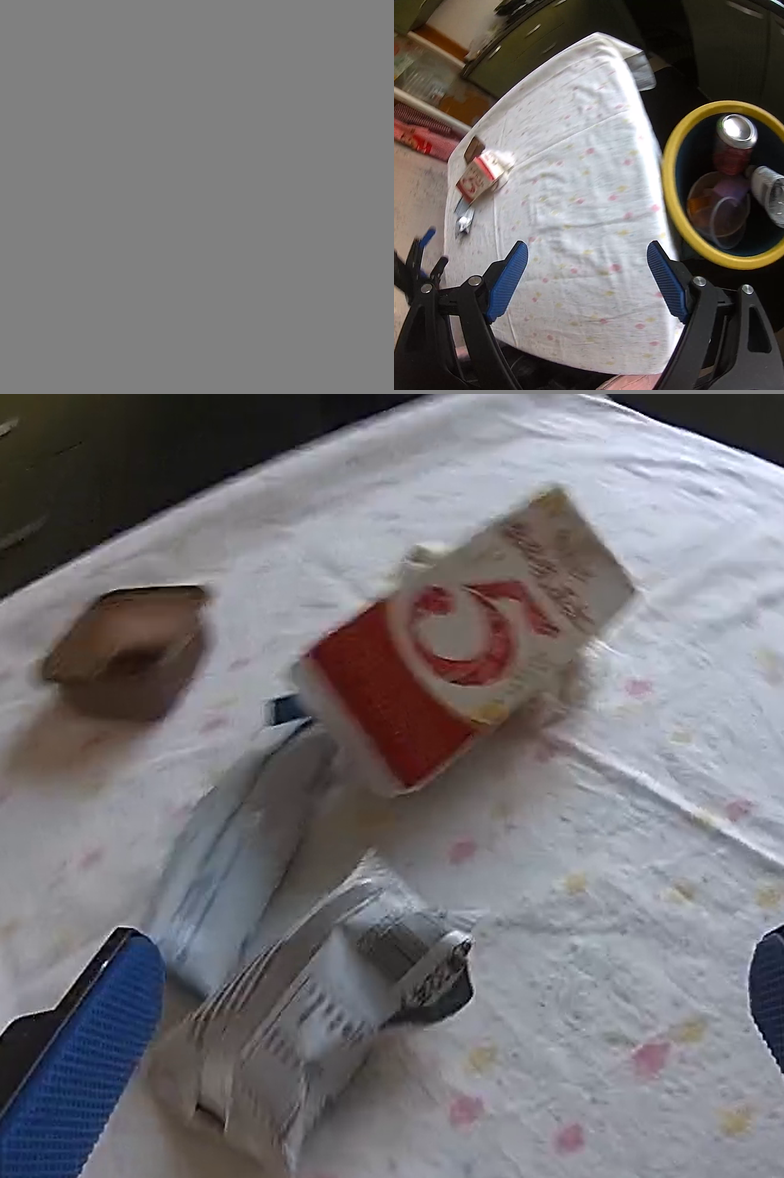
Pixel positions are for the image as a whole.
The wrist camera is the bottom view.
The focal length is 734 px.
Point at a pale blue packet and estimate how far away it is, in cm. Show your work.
Position in the image: (239, 873)
Endpoints: (184, 825), (287, 873)
Apparent size = √((287 − 184)² + (873 − 825)²) = 114 px
Real size ≈ 3.4 cm
Depth = focal length × real size ÷ apparent size = 734 × 3.4 ÷ 114 = 21.9 cm
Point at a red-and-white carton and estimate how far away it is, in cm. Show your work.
Position in the image: (465, 658)
Endpoints: (409, 566), (519, 711)
Apparent size = √((519 − 409)² + (711 − 566)²) = 182 px
Real size ≈ 5.6 cm
Depth = focal length × real size ÷ apparent size = 734 × 5.6 ÷ 182 = 22.6 cm
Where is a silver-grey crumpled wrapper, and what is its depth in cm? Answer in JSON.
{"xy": [310, 1027], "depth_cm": 15.8}
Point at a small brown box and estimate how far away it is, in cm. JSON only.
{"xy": [133, 658], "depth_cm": 29.3}
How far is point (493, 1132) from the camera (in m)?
0.16
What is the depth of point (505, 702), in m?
0.22
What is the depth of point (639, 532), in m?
0.35
